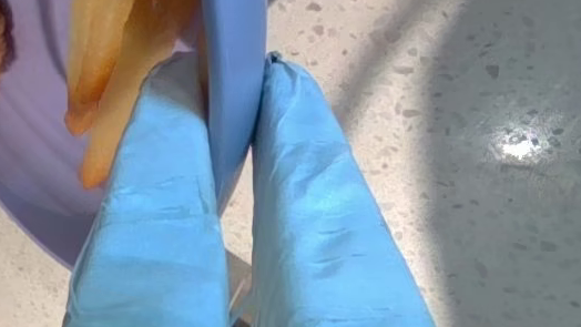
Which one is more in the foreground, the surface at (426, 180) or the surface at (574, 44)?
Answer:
The surface at (574, 44).
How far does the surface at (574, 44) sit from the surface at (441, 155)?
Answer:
5.1 centimeters.
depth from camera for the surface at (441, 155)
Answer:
23.0 centimeters.
